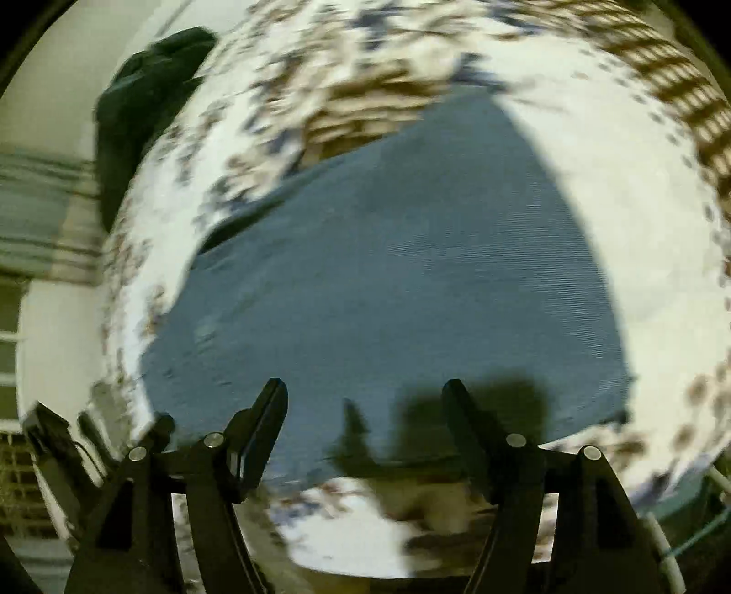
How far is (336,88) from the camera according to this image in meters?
0.229

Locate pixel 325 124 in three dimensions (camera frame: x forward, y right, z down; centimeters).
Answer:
(23.3, -4.0, -18.5)

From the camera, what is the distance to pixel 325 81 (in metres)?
0.237

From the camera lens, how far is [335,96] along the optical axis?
23.0cm

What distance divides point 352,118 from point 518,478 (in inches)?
11.00

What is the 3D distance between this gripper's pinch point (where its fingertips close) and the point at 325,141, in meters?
0.226

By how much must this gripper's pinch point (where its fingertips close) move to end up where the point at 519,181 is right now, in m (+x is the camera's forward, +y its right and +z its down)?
(0.013, 0.095, -0.117)

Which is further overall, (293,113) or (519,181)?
(293,113)

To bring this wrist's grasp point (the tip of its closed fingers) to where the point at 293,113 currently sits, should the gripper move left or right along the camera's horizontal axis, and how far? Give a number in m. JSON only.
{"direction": "left", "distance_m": 0.084}

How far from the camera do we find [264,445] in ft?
0.268

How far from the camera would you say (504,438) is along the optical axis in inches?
2.73

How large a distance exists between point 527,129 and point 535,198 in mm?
62

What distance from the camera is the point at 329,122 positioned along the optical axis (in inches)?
9.11

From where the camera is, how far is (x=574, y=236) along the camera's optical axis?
5.00 inches

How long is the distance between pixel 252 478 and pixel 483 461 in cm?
6.7

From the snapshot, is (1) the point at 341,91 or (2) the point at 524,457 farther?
(1) the point at 341,91

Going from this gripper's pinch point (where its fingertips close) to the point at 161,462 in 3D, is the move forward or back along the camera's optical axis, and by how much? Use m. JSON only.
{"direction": "back", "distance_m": 0.071}

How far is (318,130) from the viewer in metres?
0.237

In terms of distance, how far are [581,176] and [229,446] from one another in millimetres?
232

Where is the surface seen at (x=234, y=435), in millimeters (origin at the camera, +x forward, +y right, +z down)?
(74, -41, 39)

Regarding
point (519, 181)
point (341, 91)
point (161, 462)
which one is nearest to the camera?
point (161, 462)

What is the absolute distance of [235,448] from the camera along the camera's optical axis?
0.068m

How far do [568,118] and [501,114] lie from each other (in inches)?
2.17

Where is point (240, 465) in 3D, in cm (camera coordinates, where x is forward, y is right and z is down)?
(6.4, -3.5, 4.3)

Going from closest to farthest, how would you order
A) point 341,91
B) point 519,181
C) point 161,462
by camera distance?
point 161,462 < point 519,181 < point 341,91

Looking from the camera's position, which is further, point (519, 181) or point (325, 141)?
point (325, 141)
